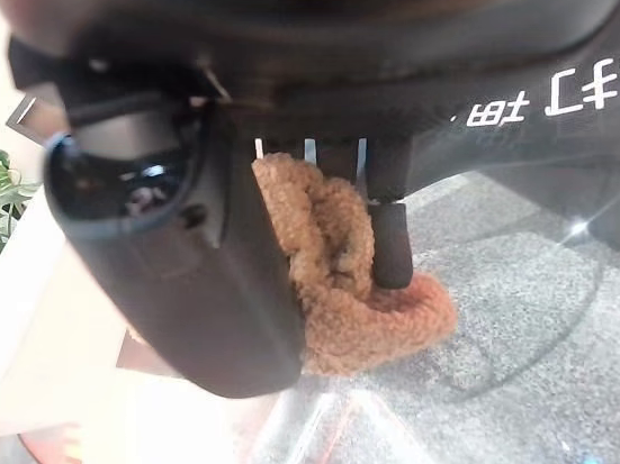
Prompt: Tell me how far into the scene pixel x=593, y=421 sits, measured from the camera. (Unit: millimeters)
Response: 346 millimeters.

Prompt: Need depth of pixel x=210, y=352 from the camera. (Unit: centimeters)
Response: 6.4 centimeters.

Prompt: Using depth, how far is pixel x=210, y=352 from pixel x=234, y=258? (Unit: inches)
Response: 0.9 inches.

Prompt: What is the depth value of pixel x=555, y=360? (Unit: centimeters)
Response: 38.9 centimeters.

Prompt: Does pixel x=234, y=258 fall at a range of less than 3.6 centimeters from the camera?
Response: No.

